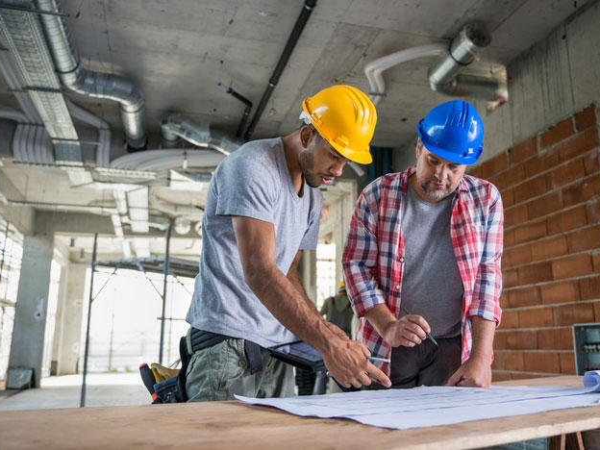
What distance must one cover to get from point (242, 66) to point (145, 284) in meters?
13.4

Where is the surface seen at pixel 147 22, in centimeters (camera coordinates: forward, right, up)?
(494, -139, 185)

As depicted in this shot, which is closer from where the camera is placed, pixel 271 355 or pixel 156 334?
pixel 271 355

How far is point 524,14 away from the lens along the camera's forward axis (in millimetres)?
4575

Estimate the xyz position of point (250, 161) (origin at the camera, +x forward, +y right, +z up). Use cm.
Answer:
(149, -14, 18)

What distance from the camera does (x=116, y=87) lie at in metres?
5.49

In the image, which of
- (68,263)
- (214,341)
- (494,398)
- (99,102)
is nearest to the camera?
(494,398)

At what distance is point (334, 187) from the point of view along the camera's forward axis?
8852 millimetres

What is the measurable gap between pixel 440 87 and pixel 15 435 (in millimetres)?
5107

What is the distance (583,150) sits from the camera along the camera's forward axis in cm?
410

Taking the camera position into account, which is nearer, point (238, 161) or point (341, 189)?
point (238, 161)

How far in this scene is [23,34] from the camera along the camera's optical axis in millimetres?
4267

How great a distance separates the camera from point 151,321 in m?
17.8

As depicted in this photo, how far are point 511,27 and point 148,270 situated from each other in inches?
218

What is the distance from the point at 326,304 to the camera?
7.77 meters

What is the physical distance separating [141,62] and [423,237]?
4.68 meters

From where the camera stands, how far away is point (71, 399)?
26.9 ft

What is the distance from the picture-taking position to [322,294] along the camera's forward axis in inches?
432

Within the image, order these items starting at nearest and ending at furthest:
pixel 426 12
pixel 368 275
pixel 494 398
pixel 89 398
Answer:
pixel 494 398
pixel 368 275
pixel 426 12
pixel 89 398

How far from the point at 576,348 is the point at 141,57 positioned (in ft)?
15.6

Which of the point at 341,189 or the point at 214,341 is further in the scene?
the point at 341,189

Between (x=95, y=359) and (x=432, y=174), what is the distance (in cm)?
1727

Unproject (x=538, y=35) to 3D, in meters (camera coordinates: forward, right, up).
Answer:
(4.84, 2.20, 1.75)
